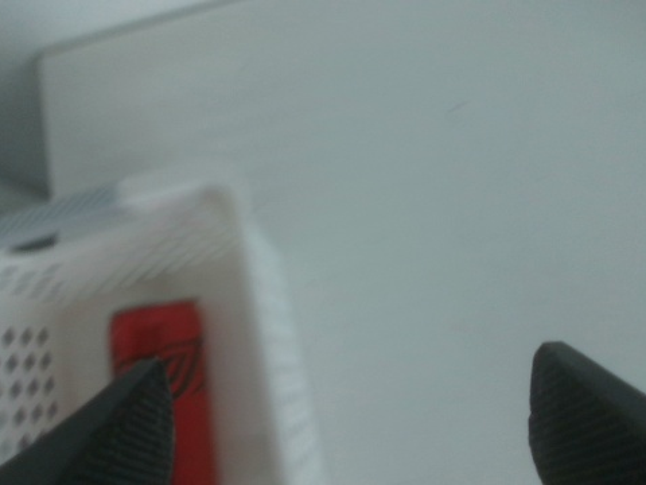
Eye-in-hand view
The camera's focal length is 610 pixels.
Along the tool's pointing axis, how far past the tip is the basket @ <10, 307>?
20.4cm
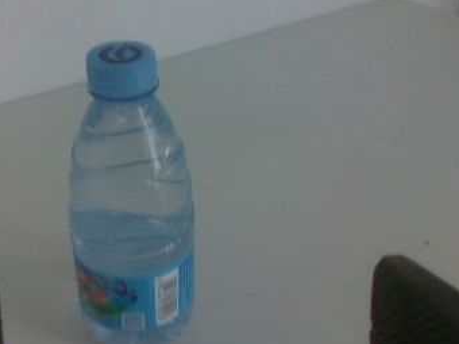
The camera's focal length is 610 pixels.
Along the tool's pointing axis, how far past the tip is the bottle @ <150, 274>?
16.8cm
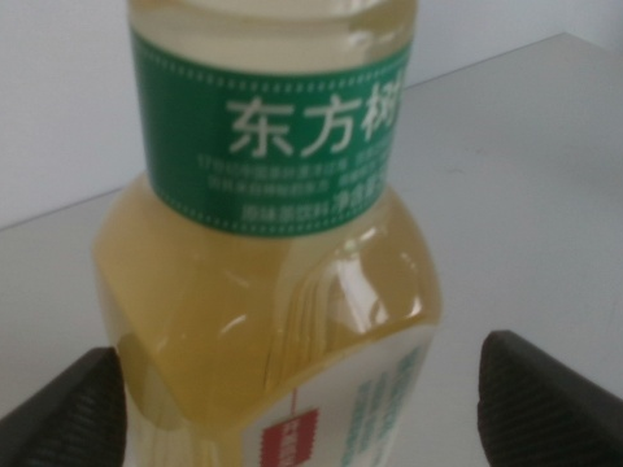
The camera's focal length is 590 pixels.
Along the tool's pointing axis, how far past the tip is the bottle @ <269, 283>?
16.1cm
